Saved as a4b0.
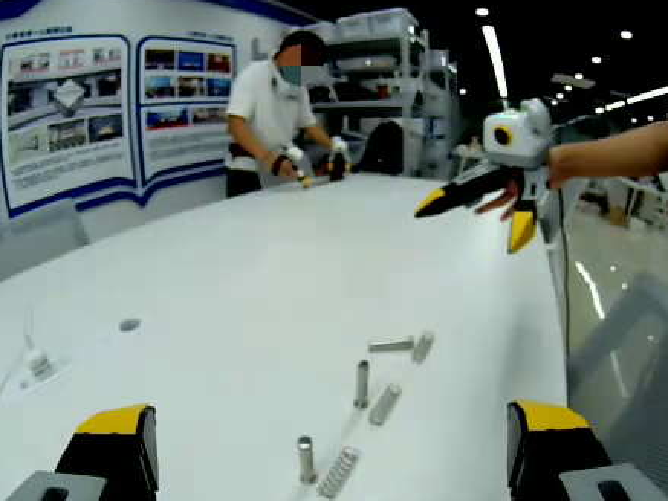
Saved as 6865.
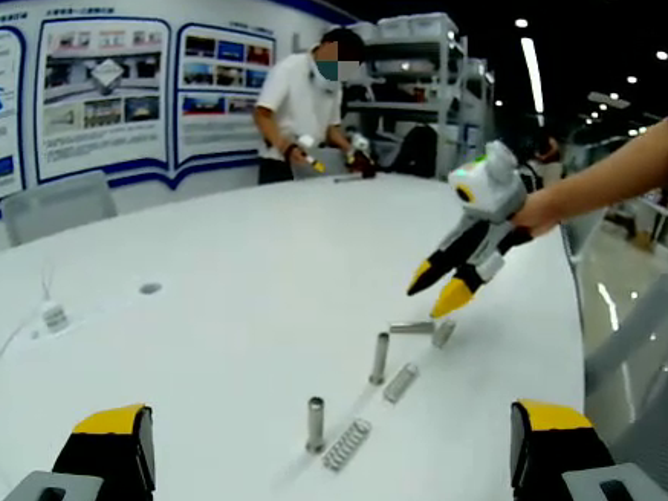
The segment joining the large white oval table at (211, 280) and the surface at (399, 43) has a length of 254.2 centimetres.
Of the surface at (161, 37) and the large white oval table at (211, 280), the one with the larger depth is the surface at (161, 37).
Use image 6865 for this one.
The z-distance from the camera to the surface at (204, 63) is 200.8 centimetres.
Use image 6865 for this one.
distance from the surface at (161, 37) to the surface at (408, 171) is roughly 208.6 centimetres
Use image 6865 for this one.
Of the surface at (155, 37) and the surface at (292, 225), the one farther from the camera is the surface at (155, 37).
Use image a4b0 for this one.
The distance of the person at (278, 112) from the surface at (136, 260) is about 108.6 centimetres.
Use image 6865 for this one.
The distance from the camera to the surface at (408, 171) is 234.3 centimetres.
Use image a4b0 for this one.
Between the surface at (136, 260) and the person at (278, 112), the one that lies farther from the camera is the person at (278, 112).
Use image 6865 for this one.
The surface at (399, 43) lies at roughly 220.9 centimetres from the camera.
